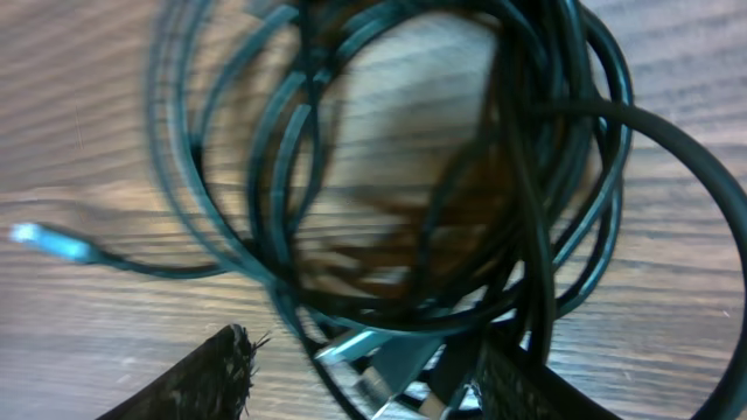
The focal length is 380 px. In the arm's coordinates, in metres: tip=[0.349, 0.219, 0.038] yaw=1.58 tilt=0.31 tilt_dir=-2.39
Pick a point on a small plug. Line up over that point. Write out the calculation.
Small plug: pixel (61, 244)
Going straight down, the gripper lands at: (391, 292)
Offset right in the image ≈ -0.155 m
Offset up in the image ≈ 0.002 m
Image right, in the arm's axes = (cos(yaw), sin(yaw)) = (cos(1.58), sin(1.58)) = (-0.009, 1.000)
Image up, in the arm's axes = (-sin(yaw), cos(yaw)) = (-1.000, -0.009)
Move = offset right × image right + offset up × image up = -0.155 × (-0.009, 1.000) + 0.002 × (-1.000, -0.009) = (-0.001, -0.155) m
Goal = tip + move = (0.349, 0.219) + (-0.001, -0.155) = (0.348, 0.064) m
Distance to move = √((-0.001)² + (-0.155)²) = 0.155 m
Lined up before the move (within 0.02 m)? 0.155 ≥ 0.02, so no
